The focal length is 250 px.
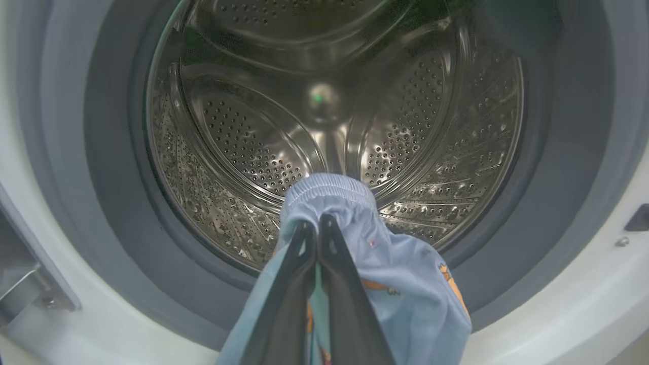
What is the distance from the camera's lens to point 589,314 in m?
0.195

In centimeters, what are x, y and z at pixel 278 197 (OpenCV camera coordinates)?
(-9.6, 0.7, 53.8)

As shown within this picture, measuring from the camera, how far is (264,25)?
372 millimetres

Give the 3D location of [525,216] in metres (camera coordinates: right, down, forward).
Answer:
(0.155, 0.017, 0.186)

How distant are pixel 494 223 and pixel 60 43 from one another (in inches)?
11.84

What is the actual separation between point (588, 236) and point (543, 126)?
0.081 m

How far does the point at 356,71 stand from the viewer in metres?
0.425

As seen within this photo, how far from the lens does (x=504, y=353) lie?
227mm

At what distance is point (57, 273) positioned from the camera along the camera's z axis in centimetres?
15.1

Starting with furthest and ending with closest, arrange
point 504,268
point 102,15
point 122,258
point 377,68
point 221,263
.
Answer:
1. point 377,68
2. point 221,263
3. point 504,268
4. point 122,258
5. point 102,15

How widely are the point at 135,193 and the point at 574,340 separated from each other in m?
0.374

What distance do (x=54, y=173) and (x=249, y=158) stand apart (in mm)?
393

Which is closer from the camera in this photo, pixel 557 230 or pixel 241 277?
pixel 557 230

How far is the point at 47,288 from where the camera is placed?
0.152 m

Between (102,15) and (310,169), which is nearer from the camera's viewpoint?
(102,15)

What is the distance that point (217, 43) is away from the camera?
381mm

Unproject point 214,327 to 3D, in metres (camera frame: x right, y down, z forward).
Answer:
(-0.086, 0.105, 0.193)

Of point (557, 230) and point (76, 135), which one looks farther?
point (557, 230)

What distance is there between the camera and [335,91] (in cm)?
44.1

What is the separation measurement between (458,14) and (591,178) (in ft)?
1.183

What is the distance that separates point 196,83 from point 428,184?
18.36 inches

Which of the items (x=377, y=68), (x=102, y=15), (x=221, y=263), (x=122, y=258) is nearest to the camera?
(x=102, y=15)

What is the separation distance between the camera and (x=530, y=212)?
7.14 inches
